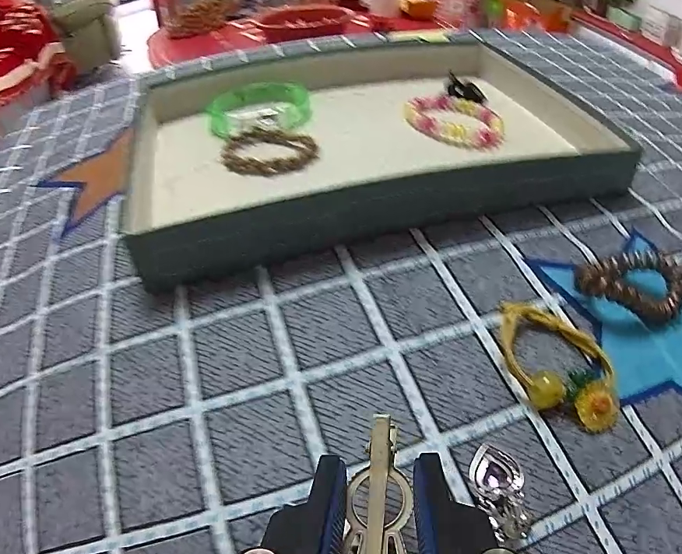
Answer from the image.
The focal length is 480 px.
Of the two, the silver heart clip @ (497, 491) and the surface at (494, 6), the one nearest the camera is the silver heart clip @ (497, 491).
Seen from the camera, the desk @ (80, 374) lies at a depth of 185 mm.
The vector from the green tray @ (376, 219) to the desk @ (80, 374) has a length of 153 mm.
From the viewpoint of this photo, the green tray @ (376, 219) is 227 mm away.
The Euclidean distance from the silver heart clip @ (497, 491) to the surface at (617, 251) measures 154 mm.
